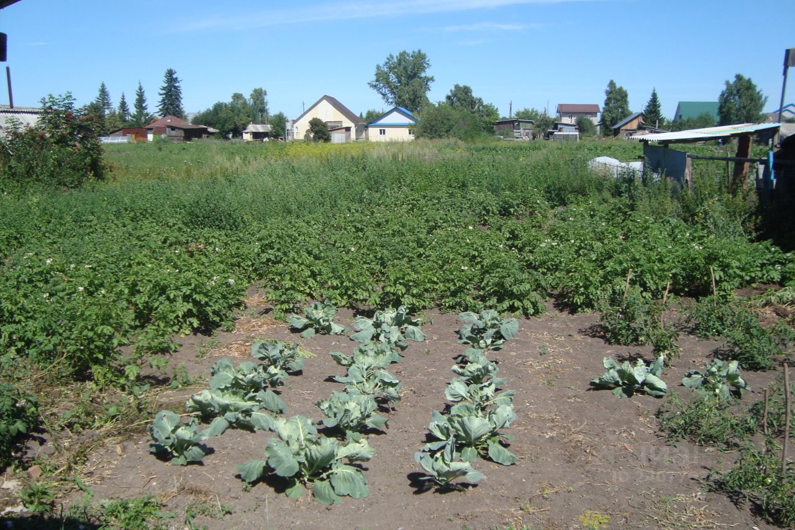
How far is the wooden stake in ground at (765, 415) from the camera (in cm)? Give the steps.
Opposite edges: (766, 387), (764, 436)
Physical span ≈ 35.6 cm
Span in pixels = √((766 - 764)² + (436 - 387)²) = 49 px
Focal length ≈ 600 px
Depth = focal length · physical span / span in pixels = 600 · 35.6 / 49 = 435.9 cm
